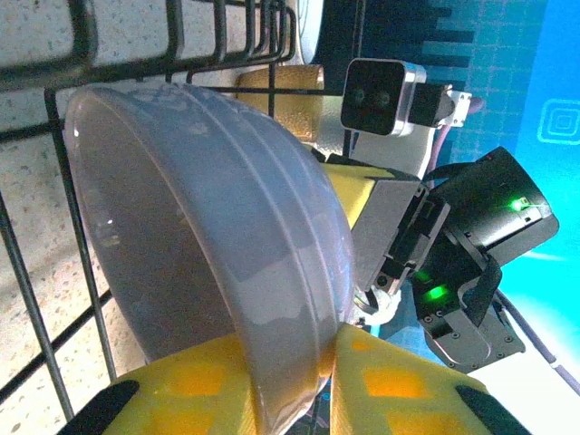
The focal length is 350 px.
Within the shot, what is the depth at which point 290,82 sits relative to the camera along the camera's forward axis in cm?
31.6

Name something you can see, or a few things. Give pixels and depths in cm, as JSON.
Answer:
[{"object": "bowl", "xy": [209, 227], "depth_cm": 6.2}]

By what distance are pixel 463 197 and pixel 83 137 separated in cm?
22.4

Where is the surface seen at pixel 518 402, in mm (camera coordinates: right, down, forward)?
(194, 157, 296)

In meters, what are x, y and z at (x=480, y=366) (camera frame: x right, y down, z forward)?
(0.146, 0.115, 0.267)

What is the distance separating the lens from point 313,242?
7.6 cm

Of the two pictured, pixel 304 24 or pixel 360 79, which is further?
pixel 304 24

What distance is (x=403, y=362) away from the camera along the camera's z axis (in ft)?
0.23

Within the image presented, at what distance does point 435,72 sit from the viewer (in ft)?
2.13

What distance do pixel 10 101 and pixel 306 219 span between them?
0.12 metres

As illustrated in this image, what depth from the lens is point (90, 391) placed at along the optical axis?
0.19m

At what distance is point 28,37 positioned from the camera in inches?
5.11

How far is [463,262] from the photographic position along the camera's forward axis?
0.26m

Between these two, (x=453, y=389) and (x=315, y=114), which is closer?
(x=453, y=389)

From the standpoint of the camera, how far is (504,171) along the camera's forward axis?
0.753 ft

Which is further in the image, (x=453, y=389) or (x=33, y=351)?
(x=33, y=351)

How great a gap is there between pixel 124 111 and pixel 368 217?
0.339ft
